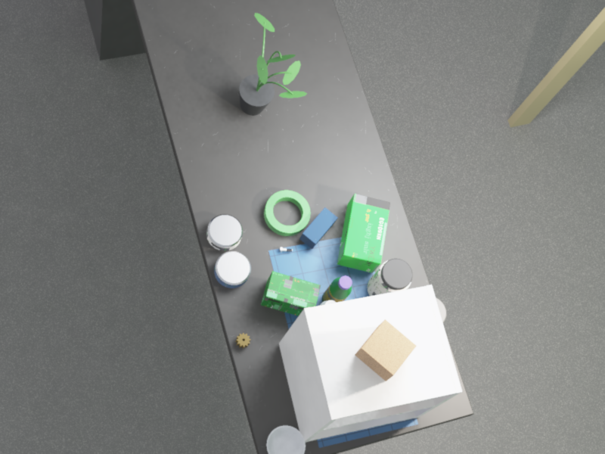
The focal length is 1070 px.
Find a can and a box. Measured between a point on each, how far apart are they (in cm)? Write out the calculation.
Can: at (232, 269), depth ≈ 252.7 cm
Box: at (364, 233), depth ≈ 258.3 cm
Difference in the image plane ≈ 32.7 cm
Depth difference = 258.3 - 252.7 = 5.6 cm
Straight-line distance = √(difference in the image plane² + depth difference²) = √(32.7² + 5.6²) = 33.2 cm
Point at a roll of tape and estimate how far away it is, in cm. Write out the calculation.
Pixel: (296, 200)
Edges: (264, 213), (309, 213)
Apparent span = 309 - 264 = 45 px
Physical span ≈ 11.3 cm
Distance = focal length · physical span / apparent span = 1070 · 11.3 / 45 = 268.7 cm
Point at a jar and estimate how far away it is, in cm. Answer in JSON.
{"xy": [390, 278], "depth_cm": 249.5}
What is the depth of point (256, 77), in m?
2.67
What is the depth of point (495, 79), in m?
3.99
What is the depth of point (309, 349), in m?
2.26
